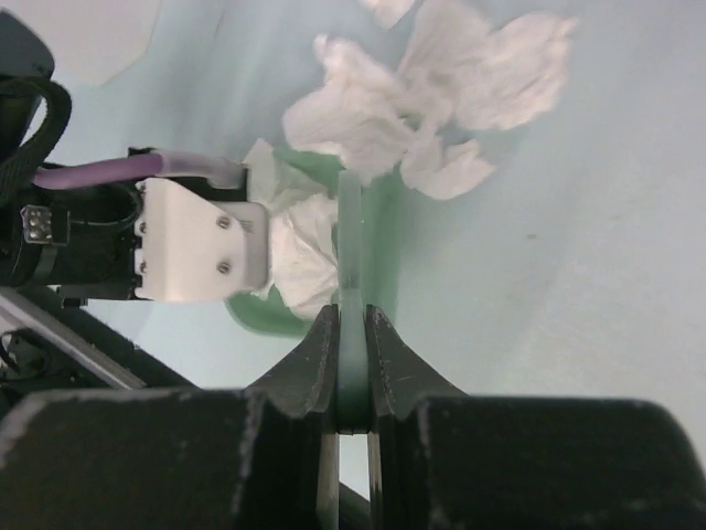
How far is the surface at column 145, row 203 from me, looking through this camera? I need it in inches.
around 8.2 in
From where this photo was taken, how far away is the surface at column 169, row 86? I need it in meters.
around 0.421 m
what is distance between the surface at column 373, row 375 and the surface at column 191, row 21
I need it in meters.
around 0.443 m
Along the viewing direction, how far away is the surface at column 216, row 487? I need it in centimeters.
around 3.1 cm
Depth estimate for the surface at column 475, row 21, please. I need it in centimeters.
around 33.5 cm
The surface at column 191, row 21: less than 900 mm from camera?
yes
